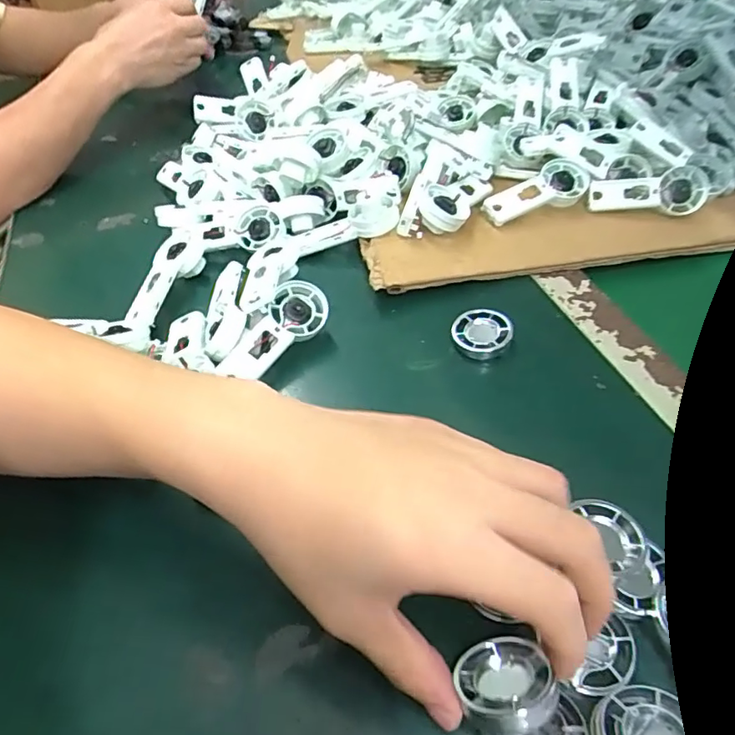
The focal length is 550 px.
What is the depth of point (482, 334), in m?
0.372
